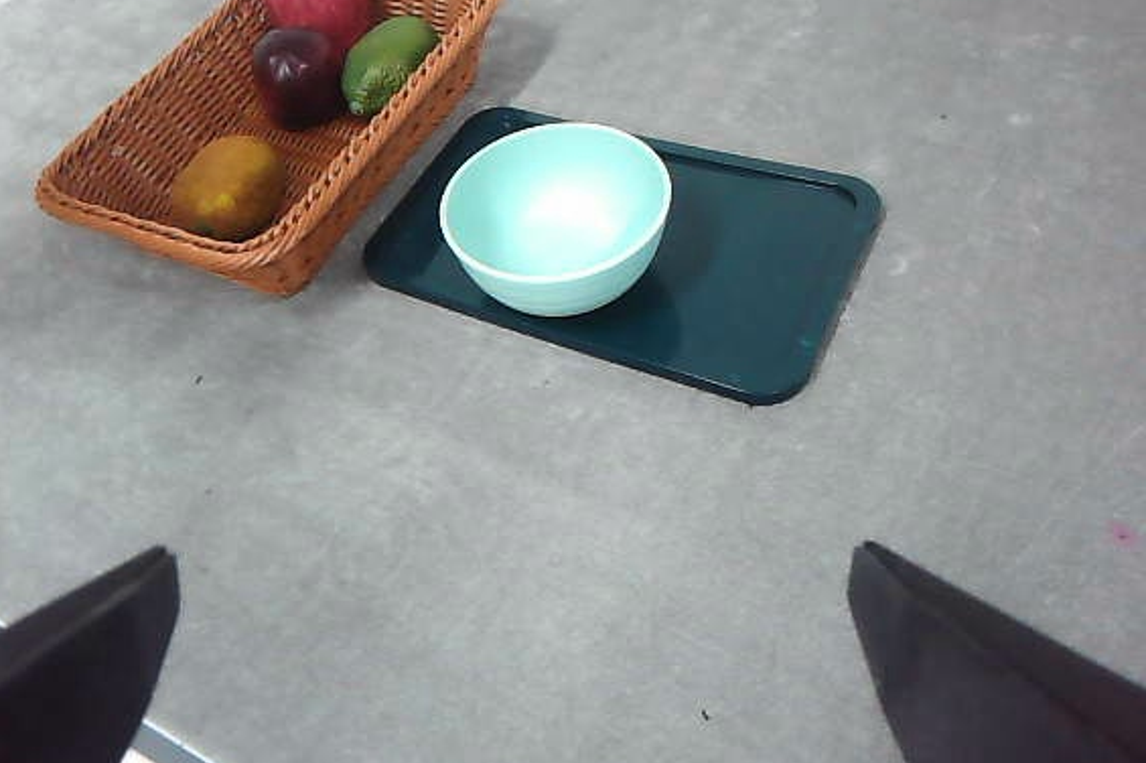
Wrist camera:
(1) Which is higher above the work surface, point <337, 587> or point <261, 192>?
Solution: Point <261, 192>
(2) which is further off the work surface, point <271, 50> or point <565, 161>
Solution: Point <271, 50>
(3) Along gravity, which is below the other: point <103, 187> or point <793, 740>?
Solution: Point <793, 740>
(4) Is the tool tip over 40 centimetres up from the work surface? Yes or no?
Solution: No
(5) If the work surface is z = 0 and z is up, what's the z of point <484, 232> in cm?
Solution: About 3.6 centimetres
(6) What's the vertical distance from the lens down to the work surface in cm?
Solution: About 37.7 centimetres
